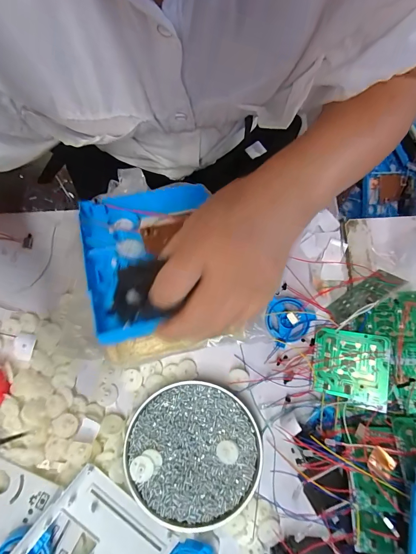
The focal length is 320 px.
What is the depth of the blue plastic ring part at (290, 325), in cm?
35.5
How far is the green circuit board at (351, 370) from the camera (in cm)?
33.8
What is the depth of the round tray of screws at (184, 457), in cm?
32.9
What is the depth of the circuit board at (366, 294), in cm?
32.8
